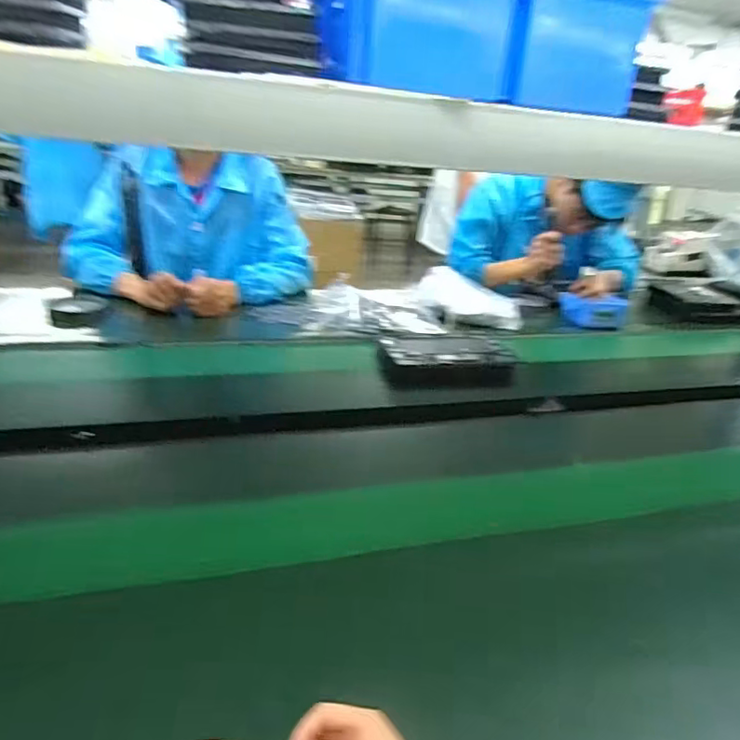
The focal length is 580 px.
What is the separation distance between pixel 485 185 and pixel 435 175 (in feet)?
3.369

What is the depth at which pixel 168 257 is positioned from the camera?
1392 millimetres

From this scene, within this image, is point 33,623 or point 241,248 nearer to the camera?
point 33,623

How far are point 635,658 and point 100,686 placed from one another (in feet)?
2.048

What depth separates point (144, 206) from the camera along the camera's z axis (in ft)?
4.367

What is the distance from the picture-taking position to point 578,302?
1.468 metres

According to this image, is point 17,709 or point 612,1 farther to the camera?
point 612,1

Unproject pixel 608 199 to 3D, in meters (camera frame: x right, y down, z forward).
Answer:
(0.566, -0.400, 1.404)

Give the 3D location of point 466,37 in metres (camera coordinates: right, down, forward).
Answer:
(0.115, -0.388, 0.717)

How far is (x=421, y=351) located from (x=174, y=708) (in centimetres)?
72.8

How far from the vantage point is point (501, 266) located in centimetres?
153.8

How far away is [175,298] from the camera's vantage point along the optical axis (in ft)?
3.982

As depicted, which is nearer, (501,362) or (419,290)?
(501,362)

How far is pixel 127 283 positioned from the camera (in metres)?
1.269

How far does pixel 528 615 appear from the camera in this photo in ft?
2.053

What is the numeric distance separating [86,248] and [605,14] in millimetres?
1092

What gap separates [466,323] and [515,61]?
0.633 metres

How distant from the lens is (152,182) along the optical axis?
53.64 inches

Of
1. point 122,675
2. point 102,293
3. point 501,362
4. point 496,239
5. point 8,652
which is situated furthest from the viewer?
point 496,239

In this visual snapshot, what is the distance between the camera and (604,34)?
0.758 meters

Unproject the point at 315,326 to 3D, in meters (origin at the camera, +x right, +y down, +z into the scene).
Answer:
(-0.117, -0.092, 1.279)

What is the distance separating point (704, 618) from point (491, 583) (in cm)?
23.6

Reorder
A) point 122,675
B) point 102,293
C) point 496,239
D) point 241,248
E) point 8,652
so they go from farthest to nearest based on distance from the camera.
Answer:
point 496,239 > point 241,248 > point 102,293 > point 122,675 > point 8,652
